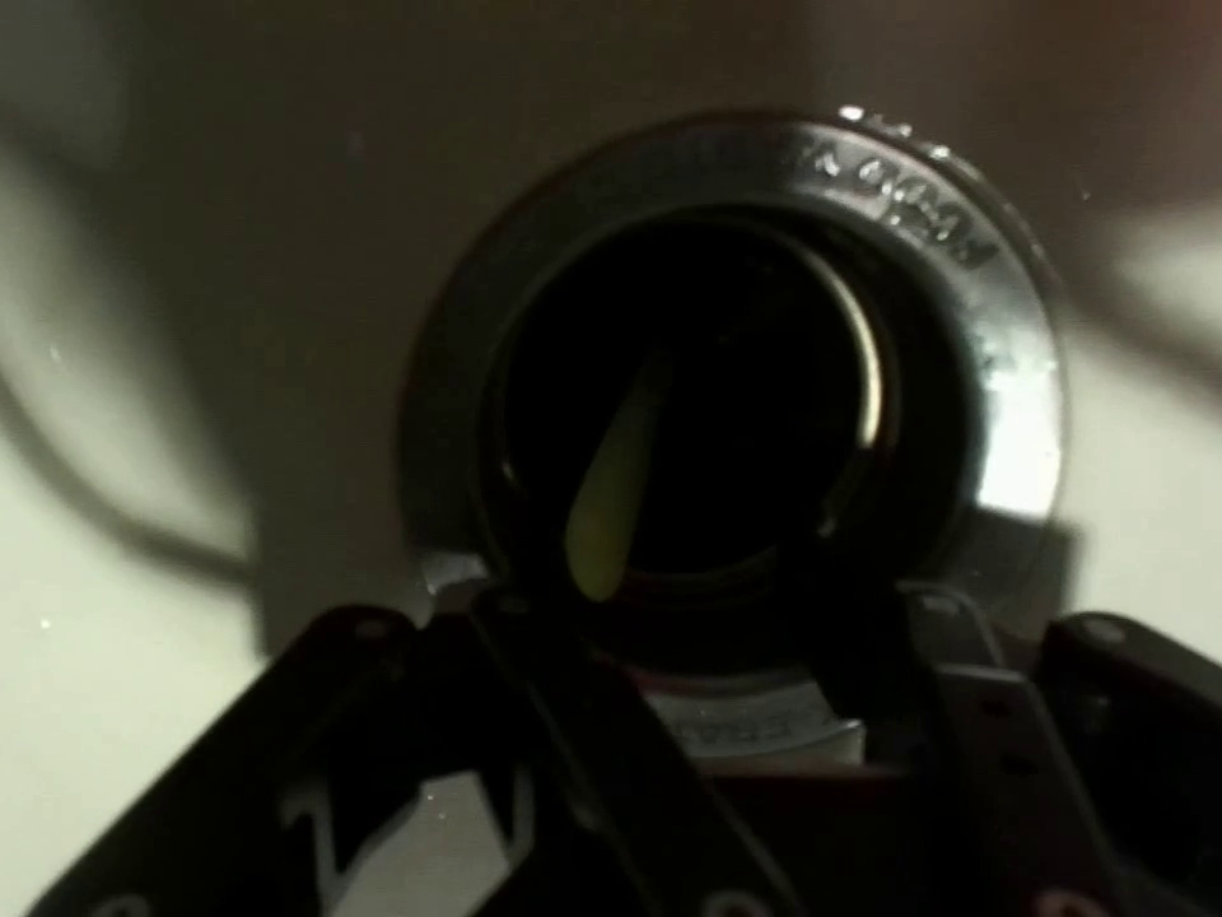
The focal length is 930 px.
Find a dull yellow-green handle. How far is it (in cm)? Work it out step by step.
Pixel: (611, 516)
Edge pixels: (584, 595), (639, 371)
Size in the image = sqrt((639 - 584)^2 + (595 - 371)^2) = 231 px
Physical size ≈ 4.2 cm
Depth = focal length * physical size / size in the image = 930 * 4.2 / 231 = 16.9 cm
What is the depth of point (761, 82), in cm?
14.3
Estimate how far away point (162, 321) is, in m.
0.15
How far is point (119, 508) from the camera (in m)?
0.16
